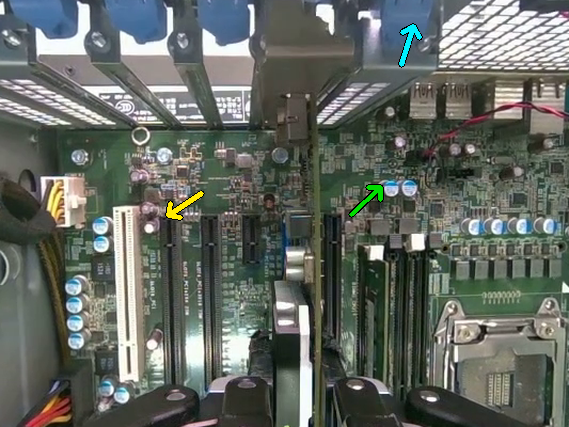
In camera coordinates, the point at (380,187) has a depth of 21.8 cm.
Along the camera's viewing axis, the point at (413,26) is 9.9 cm out.
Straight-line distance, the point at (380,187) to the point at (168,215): 10.9 cm.
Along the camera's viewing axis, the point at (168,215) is 21.0 cm out.
